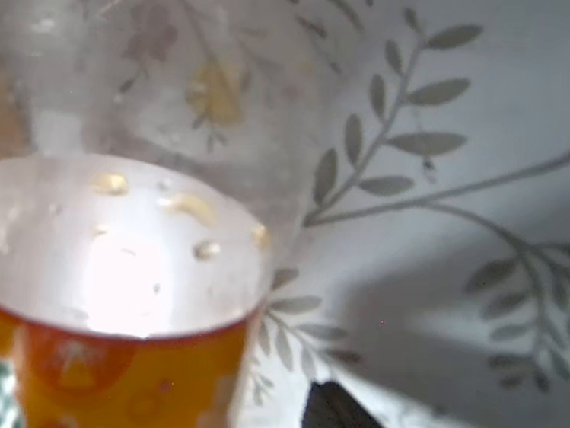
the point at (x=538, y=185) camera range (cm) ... 10
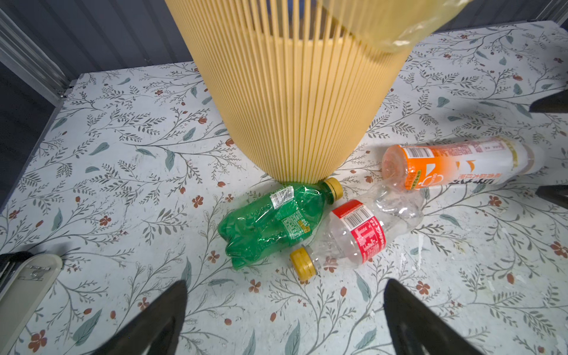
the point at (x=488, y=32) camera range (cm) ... 46
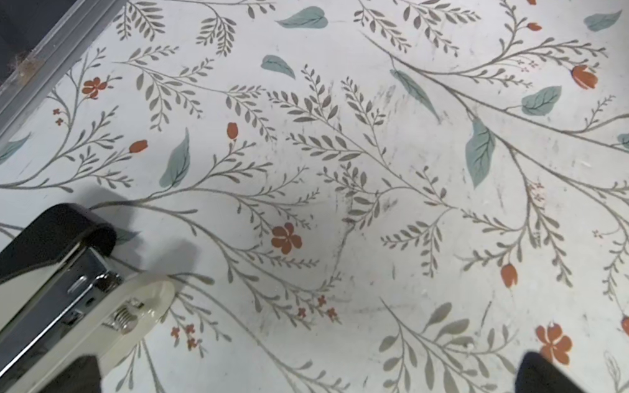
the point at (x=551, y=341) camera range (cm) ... 20
